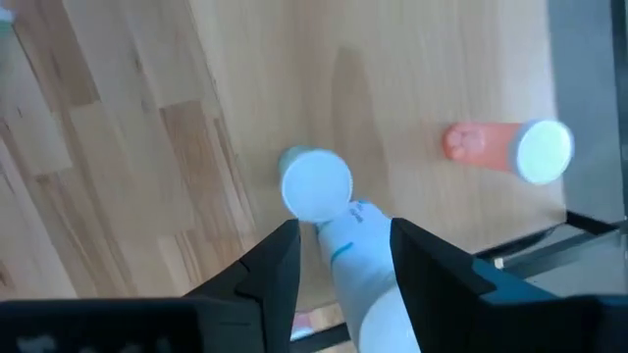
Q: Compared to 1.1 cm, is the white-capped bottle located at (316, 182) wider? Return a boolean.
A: True
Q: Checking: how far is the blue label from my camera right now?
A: 11.8 cm
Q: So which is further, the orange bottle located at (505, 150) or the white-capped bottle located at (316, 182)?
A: The orange bottle
